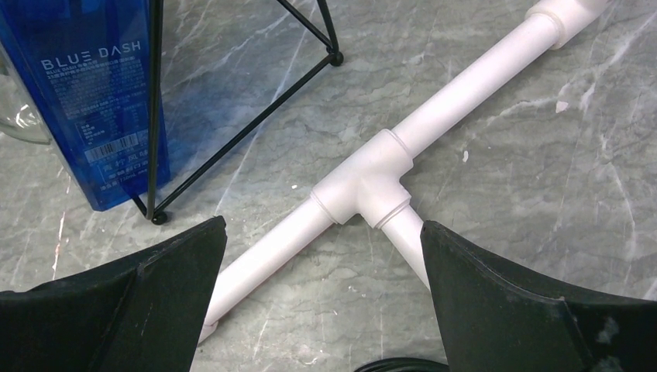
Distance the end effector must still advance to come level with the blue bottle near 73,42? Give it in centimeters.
6.0 centimeters ahead.
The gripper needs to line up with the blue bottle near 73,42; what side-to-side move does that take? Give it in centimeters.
For the blue bottle near 73,42: 10.9 centimeters to the left.
